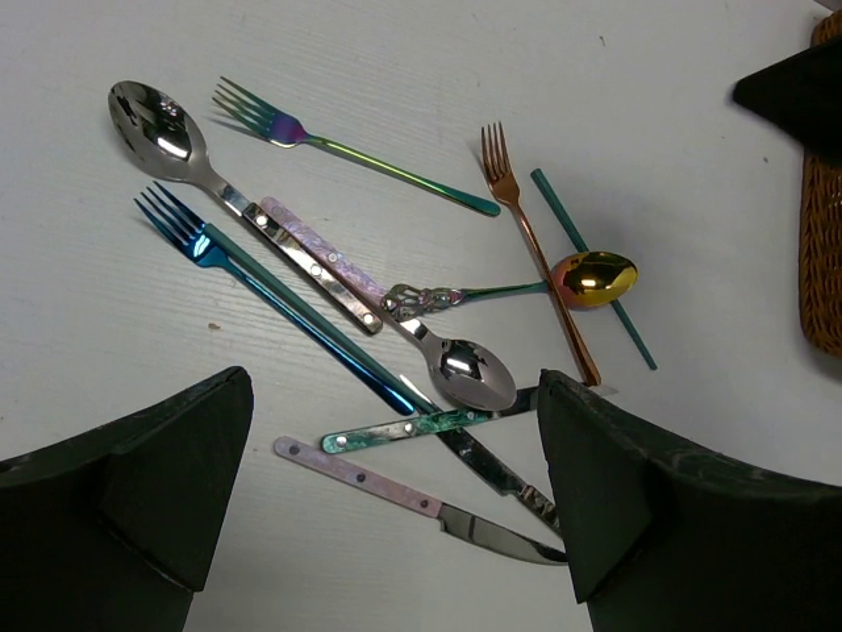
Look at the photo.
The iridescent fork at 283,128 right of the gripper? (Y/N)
N
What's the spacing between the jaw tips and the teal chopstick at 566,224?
30.3 centimeters
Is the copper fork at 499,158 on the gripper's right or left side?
right
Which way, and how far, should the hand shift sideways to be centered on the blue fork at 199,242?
left by 12.6 centimeters
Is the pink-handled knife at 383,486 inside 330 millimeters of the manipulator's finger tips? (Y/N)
Y
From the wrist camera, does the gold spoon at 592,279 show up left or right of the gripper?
right
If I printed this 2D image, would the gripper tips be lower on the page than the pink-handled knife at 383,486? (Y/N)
N
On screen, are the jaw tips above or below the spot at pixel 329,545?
above
